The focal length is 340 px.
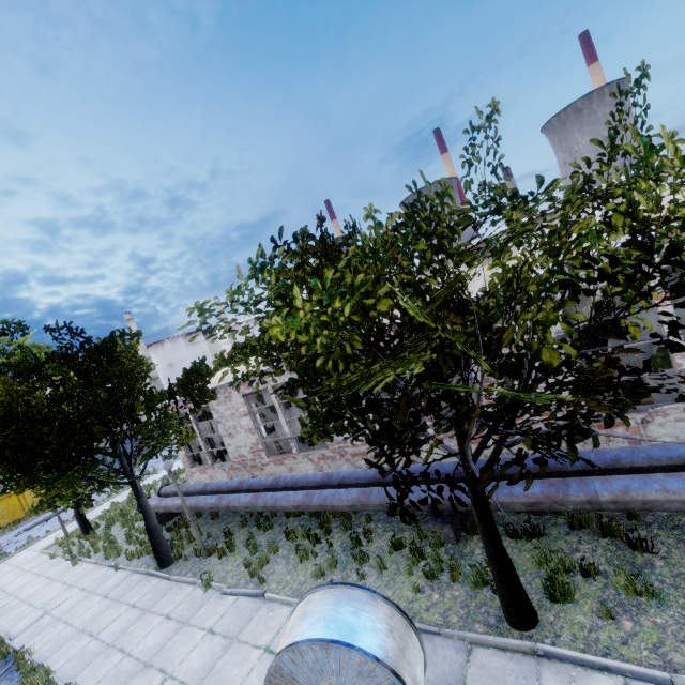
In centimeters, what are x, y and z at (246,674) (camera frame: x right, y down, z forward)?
(-183, 636, 655)

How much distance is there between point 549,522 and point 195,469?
56.8 ft

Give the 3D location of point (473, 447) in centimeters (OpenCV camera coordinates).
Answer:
(404, 325, 1055)

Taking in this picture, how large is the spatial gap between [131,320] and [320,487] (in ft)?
266

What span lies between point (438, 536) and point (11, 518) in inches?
1398

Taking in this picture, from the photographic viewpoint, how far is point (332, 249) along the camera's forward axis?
4398 millimetres

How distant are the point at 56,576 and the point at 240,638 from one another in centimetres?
1253

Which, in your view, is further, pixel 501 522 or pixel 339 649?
pixel 501 522

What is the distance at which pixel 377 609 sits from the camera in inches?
184

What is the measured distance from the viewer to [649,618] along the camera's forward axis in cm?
500

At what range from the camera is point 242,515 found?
12523mm

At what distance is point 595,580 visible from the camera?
5.78 meters

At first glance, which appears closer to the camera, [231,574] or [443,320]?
[443,320]

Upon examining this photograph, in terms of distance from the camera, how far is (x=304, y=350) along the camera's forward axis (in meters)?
3.59

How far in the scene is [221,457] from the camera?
69.3 ft

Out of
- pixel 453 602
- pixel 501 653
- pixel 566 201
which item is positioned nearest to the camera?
pixel 566 201

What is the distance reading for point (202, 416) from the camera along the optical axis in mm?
20891

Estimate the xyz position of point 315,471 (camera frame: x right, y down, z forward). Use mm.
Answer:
(-1135, 5363, 14242)

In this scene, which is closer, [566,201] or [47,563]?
[566,201]

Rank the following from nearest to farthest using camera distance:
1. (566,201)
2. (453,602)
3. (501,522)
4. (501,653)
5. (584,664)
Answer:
(566,201)
(584,664)
(501,653)
(453,602)
(501,522)

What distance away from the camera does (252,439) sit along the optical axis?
15812 mm

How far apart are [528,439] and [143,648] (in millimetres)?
10388

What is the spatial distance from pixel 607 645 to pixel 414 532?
4347 millimetres
